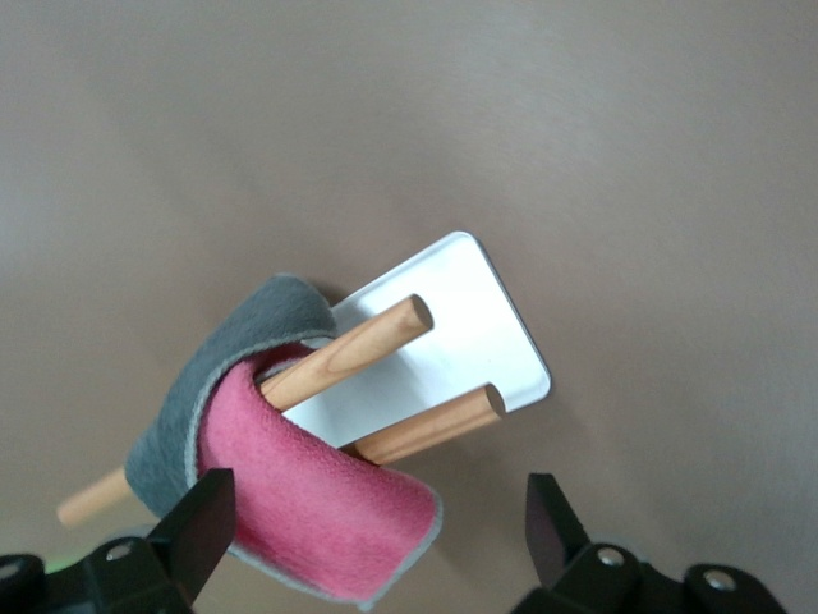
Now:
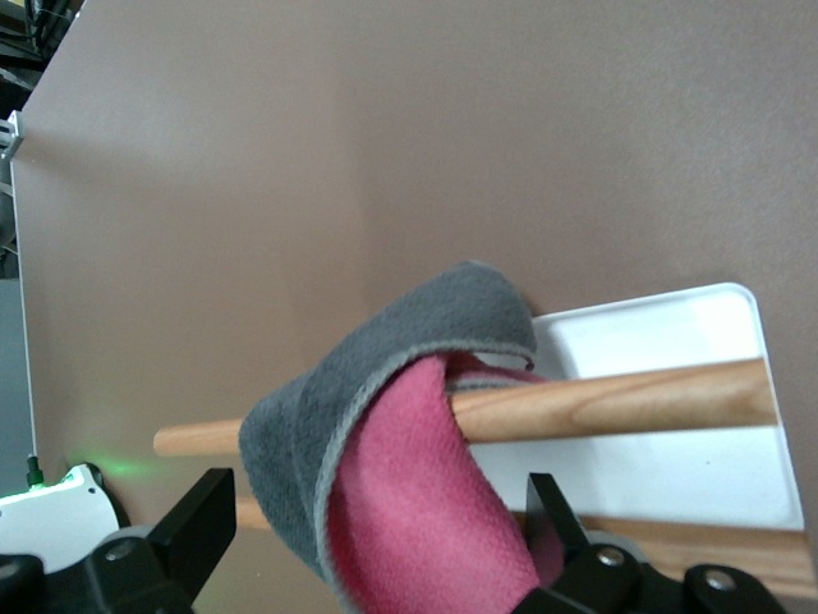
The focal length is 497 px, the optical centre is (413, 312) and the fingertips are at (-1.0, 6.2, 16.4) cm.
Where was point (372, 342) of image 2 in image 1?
[198, 367]
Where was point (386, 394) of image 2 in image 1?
[214, 400]
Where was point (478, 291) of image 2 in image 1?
[276, 299]
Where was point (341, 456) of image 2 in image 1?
[197, 454]
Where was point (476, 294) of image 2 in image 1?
[274, 303]
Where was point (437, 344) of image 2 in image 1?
[242, 352]
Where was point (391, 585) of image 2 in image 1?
[277, 530]
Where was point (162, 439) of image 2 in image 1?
[66, 511]
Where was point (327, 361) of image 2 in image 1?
[170, 393]
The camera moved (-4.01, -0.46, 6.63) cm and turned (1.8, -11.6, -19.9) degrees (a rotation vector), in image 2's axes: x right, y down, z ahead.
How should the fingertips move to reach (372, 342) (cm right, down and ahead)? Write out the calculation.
Same point in image 1: (198, 367)
Lens distortion: small
Without the rotation = (198, 367) rotated by (-1.8, 11.6, 19.9) degrees = (299, 323)
Parallax in x = 299 - 372 = -73 px
Pixels from centre = 299 - 413 = -114 px
Depth = (focal length × move right - pixels from centre × move ahead) / parallax = (497 × (-4.01) - (-114) × 6.63) / (-73) = (-1992.97 - (-755.82)) / (-73) = -1237.15 / (-73) = 16.9 cm
Right of the camera = (x - centre x) × depth / focal length = (372 - 413) × 16.9 / 497 = -1.4 cm
Down from the camera = (y - centre y) × depth / focal length = (342 - 312) × 16.9 / 497 = 1.0 cm
From the fingertips = (right, down, depth) - fingertips = (-1.4, 1.0, 16.9) - (-1.0, 6.2, 16.4) = (-0.4, -5.2, 0.5) cm
Between the fingers? no
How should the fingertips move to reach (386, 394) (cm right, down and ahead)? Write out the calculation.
Same point in image 1: (214, 400)
Lens distortion: small
Without the rotation = (214, 400) rotated by (-1.8, 11.6, 19.9) degrees = (302, 358)
Parallax in x = 302 - 386 = -84 px
Pixels from centre = 302 - 413 = -111 px
Depth = (focal length × move right - pixels from centre × move ahead) / parallax = (497 × (-4.01) - (-111) × 6.63) / (-84) = (-1992.97 - (-735.93)) / (-84) = -1257.04 / (-84) = 15.0 cm
Right of the camera = (x - centre x) × depth / focal length = (386 - 413) × 15.0 / 497 = -0.8 cm
Down from the camera = (y - centre y) × depth / focal length = (394 - 312) × 15.0 / 497 = 2.5 cm
From the fingertips = (right, down, depth) - fingertips = (-0.8, 2.5, 15.0) - (-1.0, 6.2, 16.4) = (0.2, -3.7, -1.4) cm
Between the fingers? no
